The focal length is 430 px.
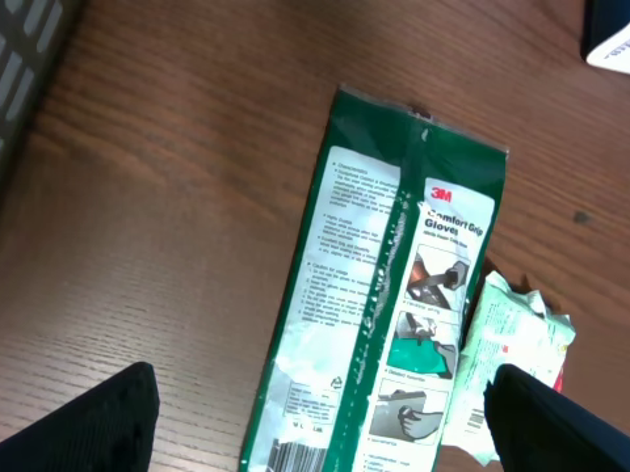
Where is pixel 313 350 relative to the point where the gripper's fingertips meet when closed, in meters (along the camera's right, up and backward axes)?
(-0.001, -0.042, -0.186)

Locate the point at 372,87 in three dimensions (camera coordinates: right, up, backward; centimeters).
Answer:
(4.1, 10.6, -30.1)

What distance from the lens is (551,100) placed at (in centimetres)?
34.0

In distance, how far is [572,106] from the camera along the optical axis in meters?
0.345

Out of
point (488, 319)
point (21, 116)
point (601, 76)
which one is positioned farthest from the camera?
point (601, 76)

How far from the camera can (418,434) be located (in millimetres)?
289

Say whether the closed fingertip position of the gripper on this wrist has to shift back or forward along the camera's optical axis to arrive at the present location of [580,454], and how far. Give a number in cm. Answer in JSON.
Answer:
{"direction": "back", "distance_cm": 3.3}

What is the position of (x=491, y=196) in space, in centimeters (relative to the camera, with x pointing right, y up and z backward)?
(12.5, 2.8, -30.1)

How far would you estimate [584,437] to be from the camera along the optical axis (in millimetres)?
62

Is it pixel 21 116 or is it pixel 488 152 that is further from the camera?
pixel 488 152

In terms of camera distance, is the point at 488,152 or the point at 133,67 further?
the point at 488,152

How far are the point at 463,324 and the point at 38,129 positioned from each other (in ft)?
0.988

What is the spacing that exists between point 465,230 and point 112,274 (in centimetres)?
23.2

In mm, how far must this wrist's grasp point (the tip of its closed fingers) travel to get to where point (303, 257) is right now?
188

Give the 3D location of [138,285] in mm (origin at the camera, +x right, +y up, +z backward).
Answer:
(-110, -31, -265)

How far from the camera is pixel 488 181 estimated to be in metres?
0.302

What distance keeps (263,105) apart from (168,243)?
10.9 cm

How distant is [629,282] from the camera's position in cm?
36.0

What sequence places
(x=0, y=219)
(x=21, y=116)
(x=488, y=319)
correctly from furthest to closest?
(x=488, y=319) → (x=0, y=219) → (x=21, y=116)

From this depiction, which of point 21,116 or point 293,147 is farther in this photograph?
point 293,147

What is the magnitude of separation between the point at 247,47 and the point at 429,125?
0.135m

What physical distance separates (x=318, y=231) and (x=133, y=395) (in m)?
0.205

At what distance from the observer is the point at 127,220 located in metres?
0.263

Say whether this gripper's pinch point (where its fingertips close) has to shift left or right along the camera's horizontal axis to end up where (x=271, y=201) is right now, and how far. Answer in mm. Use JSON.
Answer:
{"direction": "left", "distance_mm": 29}

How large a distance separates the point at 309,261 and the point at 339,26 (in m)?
0.164

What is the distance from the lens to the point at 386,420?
0.286 metres

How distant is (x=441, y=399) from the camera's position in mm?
292
